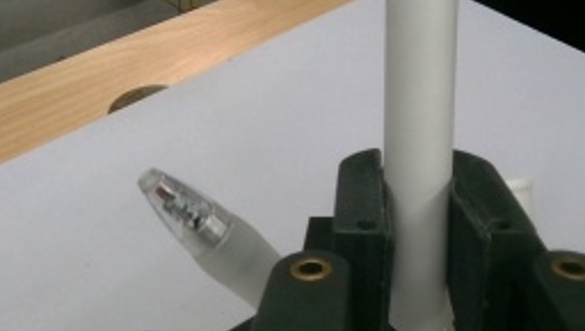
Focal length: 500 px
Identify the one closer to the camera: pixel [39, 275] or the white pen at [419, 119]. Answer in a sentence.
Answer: From the camera's viewpoint, the closer of pixel [39, 275] and the white pen at [419, 119] is the white pen at [419, 119].
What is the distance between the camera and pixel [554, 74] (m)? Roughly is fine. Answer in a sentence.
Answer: Pixel [554, 74] lies at roughly 0.32 m from the camera.
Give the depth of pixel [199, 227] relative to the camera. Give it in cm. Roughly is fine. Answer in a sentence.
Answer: The distance between the lens and pixel [199, 227] is 9 cm.
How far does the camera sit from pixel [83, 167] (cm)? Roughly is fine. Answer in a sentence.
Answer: The distance from the camera to pixel [83, 167] is 26 cm.
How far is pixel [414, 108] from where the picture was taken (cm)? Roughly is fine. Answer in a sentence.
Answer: In camera coordinates, pixel [414, 108] has a depth of 9 cm.
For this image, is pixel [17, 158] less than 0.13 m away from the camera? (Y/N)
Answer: N.
